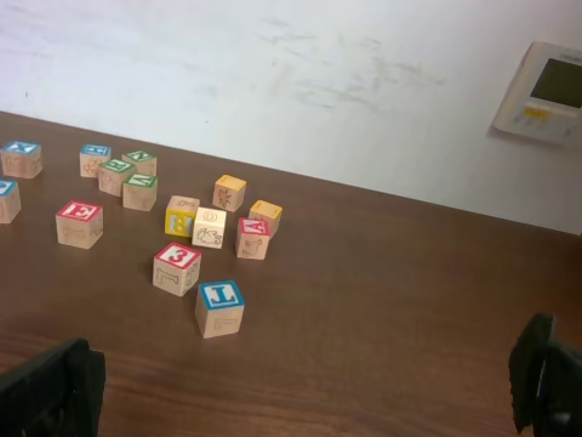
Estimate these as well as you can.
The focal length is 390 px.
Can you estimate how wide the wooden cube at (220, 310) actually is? 40 millimeters.
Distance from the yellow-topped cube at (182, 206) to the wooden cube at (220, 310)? 150 millimeters.
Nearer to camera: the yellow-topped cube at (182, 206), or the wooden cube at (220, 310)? The wooden cube.
